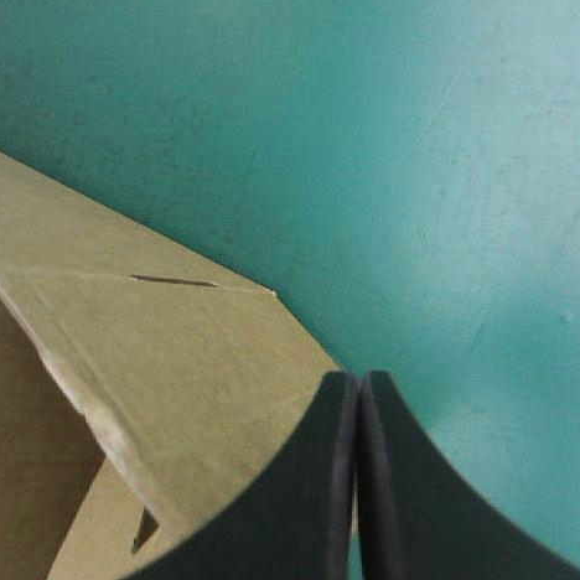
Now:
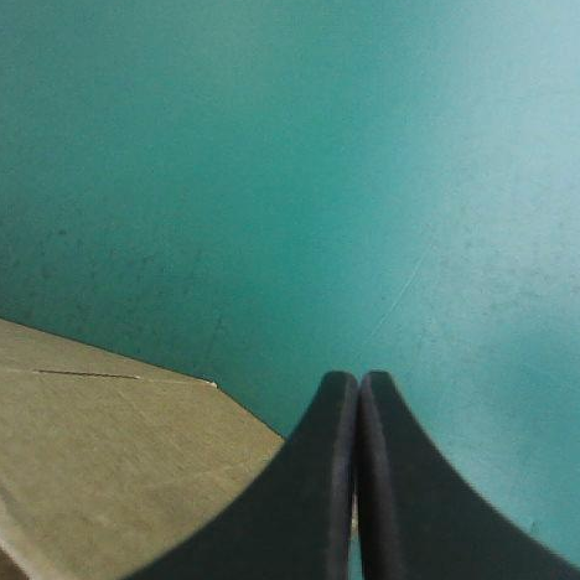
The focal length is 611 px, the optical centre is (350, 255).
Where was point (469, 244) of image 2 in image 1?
[505, 63]
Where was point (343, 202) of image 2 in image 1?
[379, 30]
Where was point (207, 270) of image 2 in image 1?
[241, 107]
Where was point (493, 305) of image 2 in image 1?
[529, 120]
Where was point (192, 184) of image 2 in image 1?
[224, 22]
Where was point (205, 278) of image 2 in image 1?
[239, 114]
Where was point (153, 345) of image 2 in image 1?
[188, 182]
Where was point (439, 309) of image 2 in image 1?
[475, 128]
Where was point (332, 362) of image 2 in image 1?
[368, 187]
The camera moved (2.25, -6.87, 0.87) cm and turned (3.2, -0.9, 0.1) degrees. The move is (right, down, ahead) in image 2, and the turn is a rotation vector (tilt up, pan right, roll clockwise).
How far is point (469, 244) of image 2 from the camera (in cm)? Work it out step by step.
Match in image 1: (505, 63)
Lens distortion: small
Corrected for the turn = (505, 63) rotated by (-3.2, 0.9, -0.1) degrees = (512, 99)
Disparity in y = 99 - 244 = -145 px
Pixels from centre = 99 - 255 = -156 px
Depth = (focal length × move down - pixels from centre × move ahead) / disparity = (611 × (-6.87) - (-156) × 0.87) / (-145) = (-4197.57 - (-135.72)) / (-145) = -4061.85 / (-145) = 28.0 cm
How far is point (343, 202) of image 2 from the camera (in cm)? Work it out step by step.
Match in image 1: (379, 30)
Lens distortion: small
Corrected for the turn = (379, 30) rotated by (-3.2, 0.9, -0.1) degrees = (388, 68)
Disparity in y = 68 - 202 = -134 px
Pixels from centre = 68 - 255 = -187 px
Depth = (focal length × move down - pixels from centre × move ahead) / disparity = (611 × (-6.87) - (-187) × 0.87) / (-134) = (-4197.57 - (-162.69)) / (-134) = -4034.88 / (-134) = 30.1 cm
